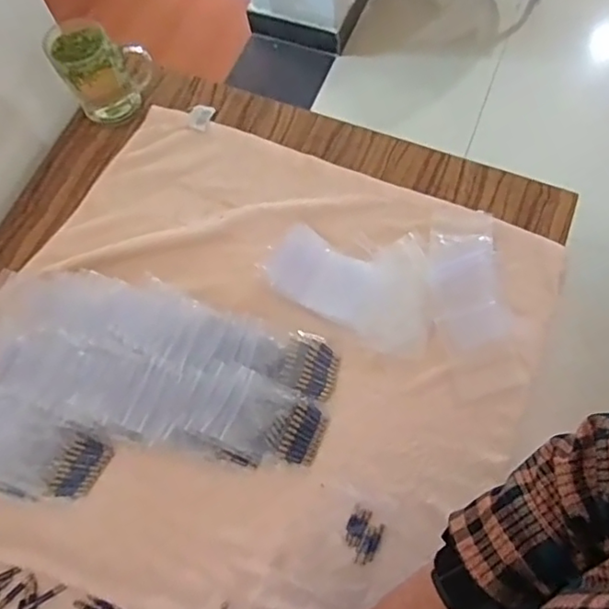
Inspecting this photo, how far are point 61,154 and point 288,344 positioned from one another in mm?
429

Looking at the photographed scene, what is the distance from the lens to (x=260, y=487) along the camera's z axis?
2.127 ft

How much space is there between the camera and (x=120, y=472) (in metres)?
0.675

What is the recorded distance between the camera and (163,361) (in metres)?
0.660

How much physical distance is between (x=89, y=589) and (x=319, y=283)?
40.3 cm

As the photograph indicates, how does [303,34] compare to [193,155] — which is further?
[303,34]

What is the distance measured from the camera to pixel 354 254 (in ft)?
2.430

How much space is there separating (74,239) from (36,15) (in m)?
0.276

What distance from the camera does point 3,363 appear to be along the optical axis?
27.21 inches

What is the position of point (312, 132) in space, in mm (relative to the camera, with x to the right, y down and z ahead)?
(15, -244, 830)

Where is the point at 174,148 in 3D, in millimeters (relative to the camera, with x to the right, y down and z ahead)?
(-169, -210, 823)

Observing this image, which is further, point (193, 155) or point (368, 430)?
point (193, 155)

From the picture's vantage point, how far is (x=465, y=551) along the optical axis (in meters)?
0.415

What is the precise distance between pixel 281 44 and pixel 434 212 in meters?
1.353

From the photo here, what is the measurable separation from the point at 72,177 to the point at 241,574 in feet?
1.840

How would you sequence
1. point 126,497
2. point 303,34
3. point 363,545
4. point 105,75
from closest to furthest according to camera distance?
point 363,545, point 126,497, point 105,75, point 303,34

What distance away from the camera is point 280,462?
655mm

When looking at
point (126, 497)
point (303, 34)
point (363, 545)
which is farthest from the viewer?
point (303, 34)

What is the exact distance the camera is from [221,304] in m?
0.705

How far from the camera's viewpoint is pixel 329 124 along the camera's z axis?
0.830m

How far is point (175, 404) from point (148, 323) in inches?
3.99

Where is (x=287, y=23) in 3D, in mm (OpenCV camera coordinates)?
(-41, -864, 1819)

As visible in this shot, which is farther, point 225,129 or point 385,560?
point 225,129
